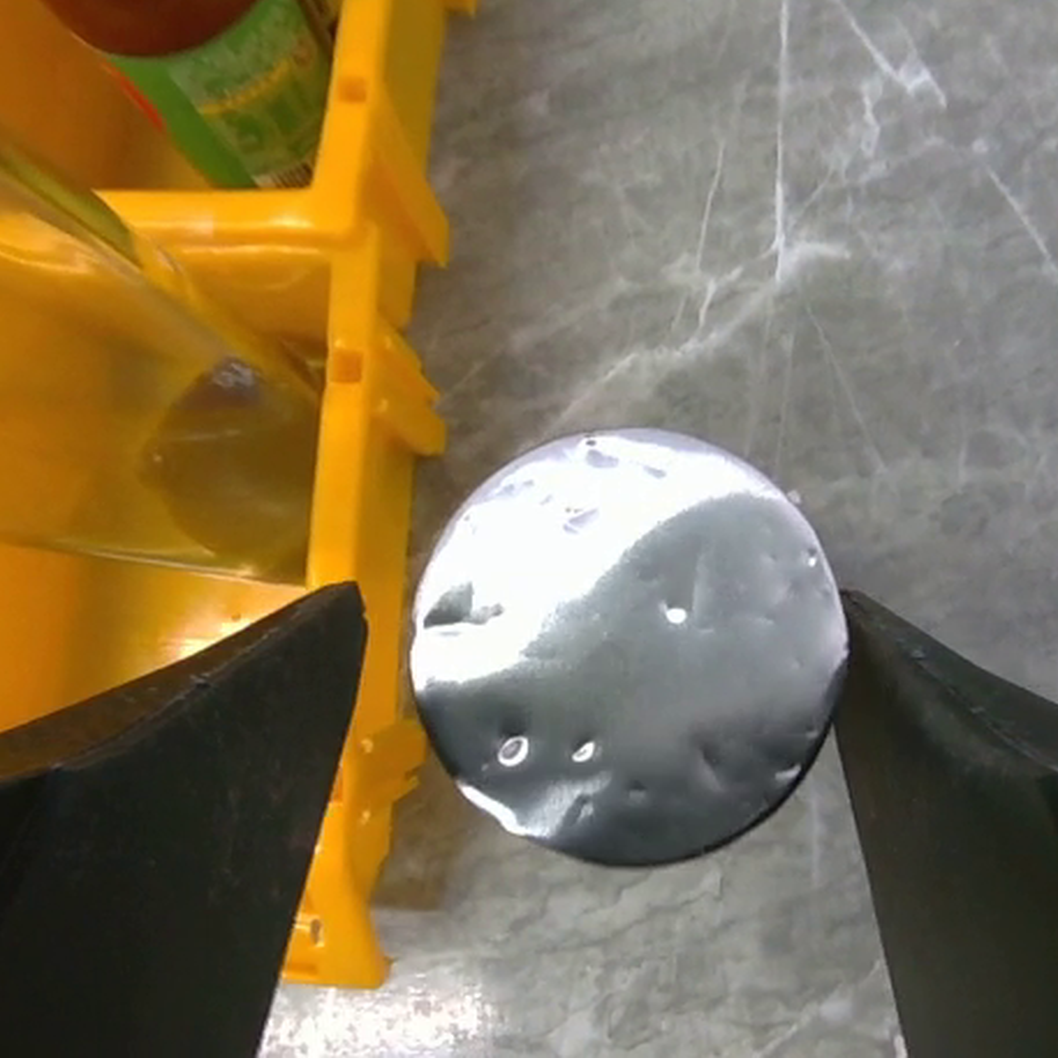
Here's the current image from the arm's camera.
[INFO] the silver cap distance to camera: 12 centimetres.
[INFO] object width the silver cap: 5 centimetres.
